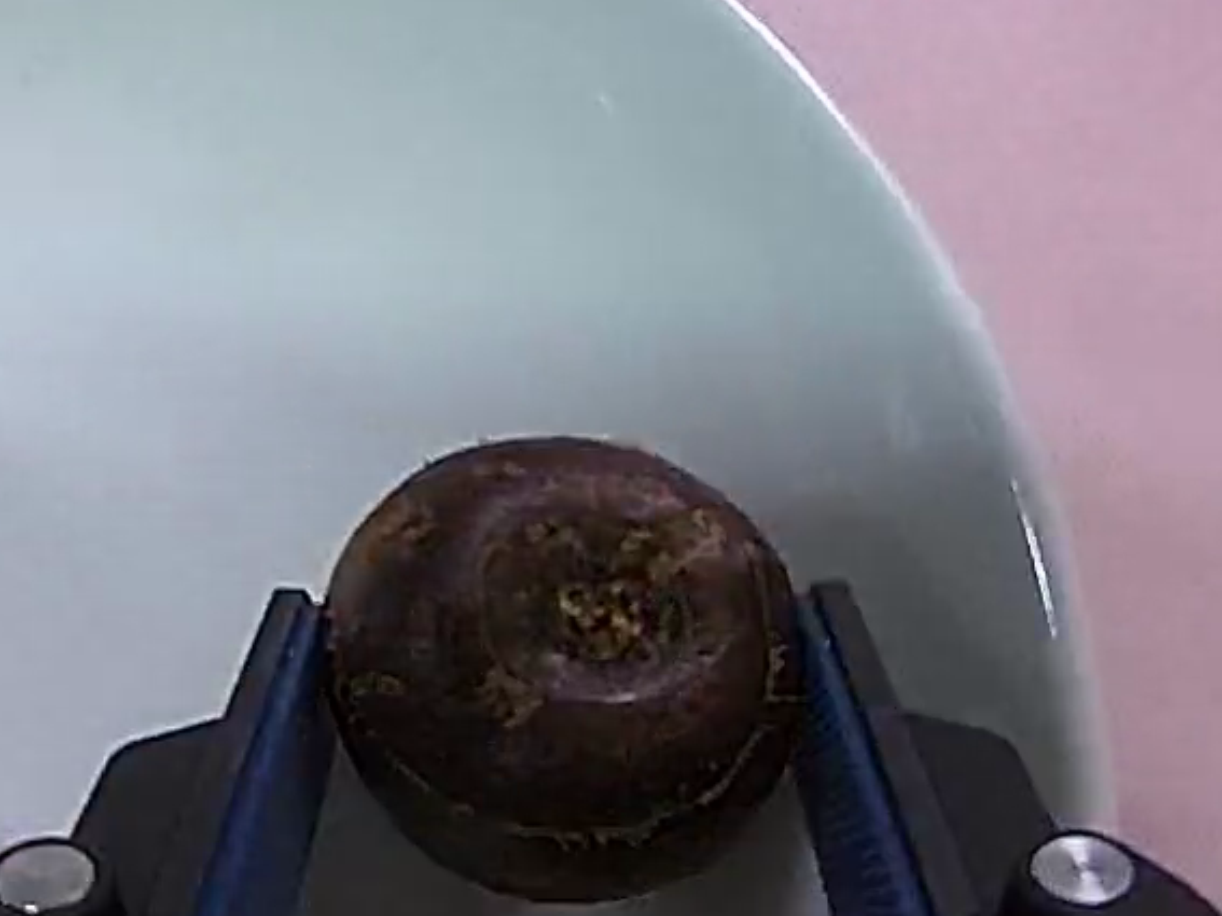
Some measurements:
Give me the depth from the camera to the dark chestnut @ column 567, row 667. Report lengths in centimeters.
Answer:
Depth: 10.5 cm.
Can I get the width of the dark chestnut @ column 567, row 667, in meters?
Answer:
Close to 0.039 m.
